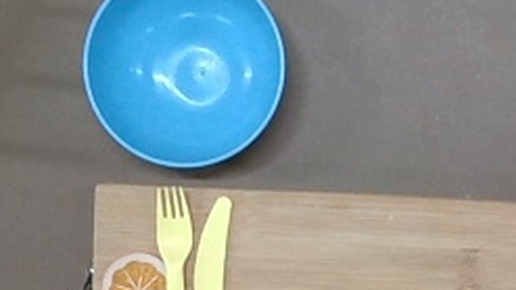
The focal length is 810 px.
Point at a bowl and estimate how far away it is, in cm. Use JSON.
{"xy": [186, 55], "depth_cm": 56.7}
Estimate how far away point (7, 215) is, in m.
0.593
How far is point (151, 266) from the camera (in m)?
0.578
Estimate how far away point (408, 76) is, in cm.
58.1
